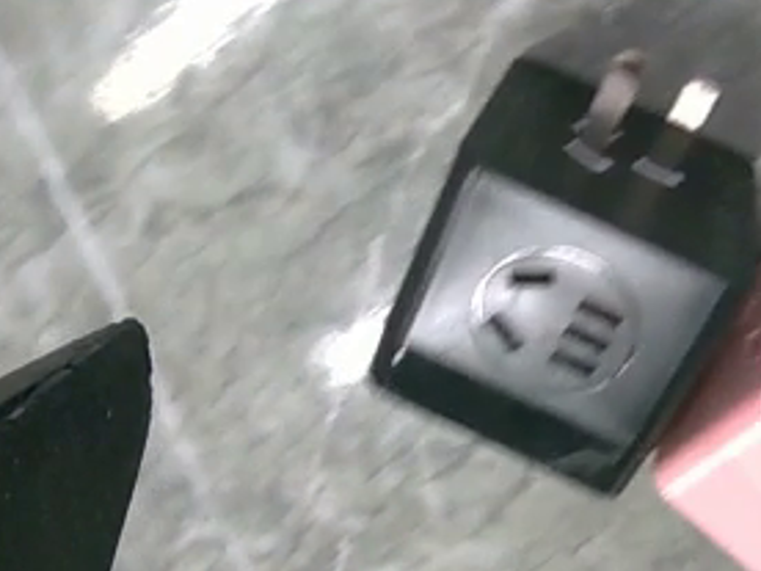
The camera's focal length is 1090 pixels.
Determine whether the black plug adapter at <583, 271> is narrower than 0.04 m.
No.
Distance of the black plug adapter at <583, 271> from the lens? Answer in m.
0.197 m.
